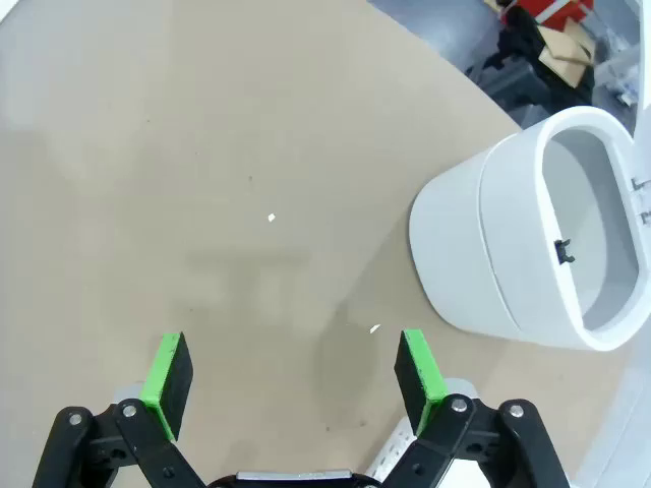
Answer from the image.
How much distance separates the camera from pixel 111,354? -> 21.6 centimeters
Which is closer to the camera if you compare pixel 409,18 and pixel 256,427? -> pixel 256,427
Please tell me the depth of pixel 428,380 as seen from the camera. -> 10.5 centimeters
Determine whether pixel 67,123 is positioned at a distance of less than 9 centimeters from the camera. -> no
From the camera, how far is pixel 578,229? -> 24.0 centimeters
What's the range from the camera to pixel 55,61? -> 21.6 centimeters
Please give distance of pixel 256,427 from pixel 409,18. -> 167.1 centimeters
